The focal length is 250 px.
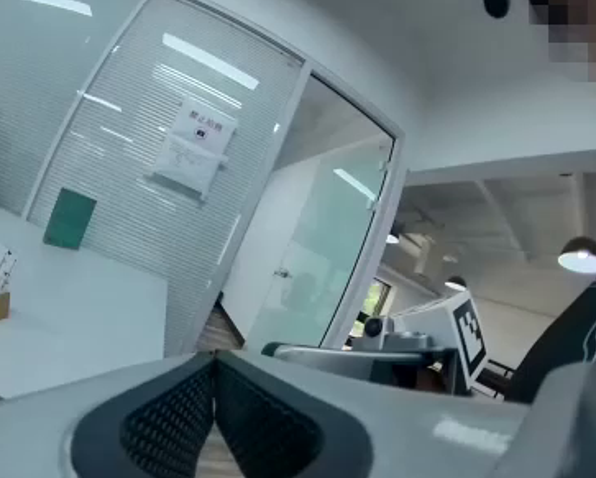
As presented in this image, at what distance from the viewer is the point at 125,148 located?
1015mm

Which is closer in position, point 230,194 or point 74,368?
point 74,368

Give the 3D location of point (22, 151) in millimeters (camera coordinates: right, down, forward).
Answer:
(-1376, -465, 716)

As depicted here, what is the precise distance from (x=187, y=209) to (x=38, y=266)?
2.588ft

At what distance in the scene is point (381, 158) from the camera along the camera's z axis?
6.747 ft

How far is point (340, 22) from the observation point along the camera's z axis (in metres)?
1.713

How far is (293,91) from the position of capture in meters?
1.489

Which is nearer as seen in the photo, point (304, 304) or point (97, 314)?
point (97, 314)

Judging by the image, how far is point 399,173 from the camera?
2008 mm

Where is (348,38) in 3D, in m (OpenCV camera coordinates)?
(0.513, -1.601, 1.752)

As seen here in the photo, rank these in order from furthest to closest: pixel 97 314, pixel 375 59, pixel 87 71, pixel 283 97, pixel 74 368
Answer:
pixel 375 59, pixel 283 97, pixel 87 71, pixel 97 314, pixel 74 368

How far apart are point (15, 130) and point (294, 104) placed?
1672 mm

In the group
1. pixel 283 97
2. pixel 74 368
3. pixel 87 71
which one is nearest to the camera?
pixel 74 368

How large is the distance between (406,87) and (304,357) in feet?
8.537

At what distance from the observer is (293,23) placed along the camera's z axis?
1.495 meters

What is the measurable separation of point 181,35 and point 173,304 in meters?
1.612

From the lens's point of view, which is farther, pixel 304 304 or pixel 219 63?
pixel 304 304

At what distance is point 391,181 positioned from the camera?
1977 millimetres

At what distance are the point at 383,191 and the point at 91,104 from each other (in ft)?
6.727

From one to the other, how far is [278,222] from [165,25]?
6.069 feet

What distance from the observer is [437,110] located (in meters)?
2.096

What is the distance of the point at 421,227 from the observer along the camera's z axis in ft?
14.435

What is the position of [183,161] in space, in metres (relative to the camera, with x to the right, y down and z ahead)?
(-0.590, -0.416, 1.171)
